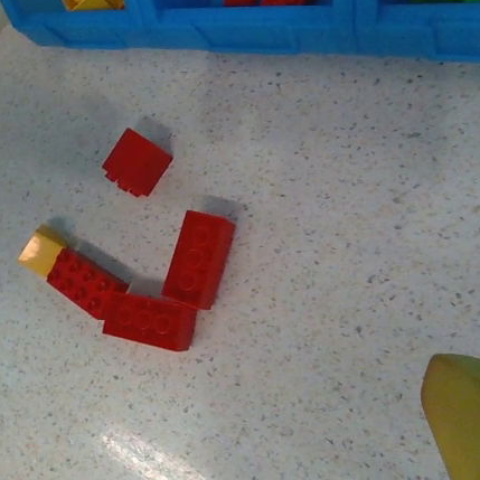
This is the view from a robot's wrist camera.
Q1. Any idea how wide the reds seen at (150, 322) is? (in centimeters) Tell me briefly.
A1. Width-wise, the reds seen at (150, 322) comes in at 3.1cm.

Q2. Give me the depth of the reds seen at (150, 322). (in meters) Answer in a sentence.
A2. Measured from the camera, the reds seen at (150, 322) is 0.307m away.

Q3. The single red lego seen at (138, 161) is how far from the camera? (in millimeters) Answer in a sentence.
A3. The depth of the single red lego seen at (138, 161) is 331mm.

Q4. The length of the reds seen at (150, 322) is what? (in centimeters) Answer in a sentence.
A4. From one end to the other, the reds seen at (150, 322) is roughly 6.8cm.

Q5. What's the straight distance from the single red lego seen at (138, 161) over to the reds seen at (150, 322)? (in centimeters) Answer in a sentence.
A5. The vector from the single red lego seen at (138, 161) to the reds seen at (150, 322) has a length of 11.9cm.

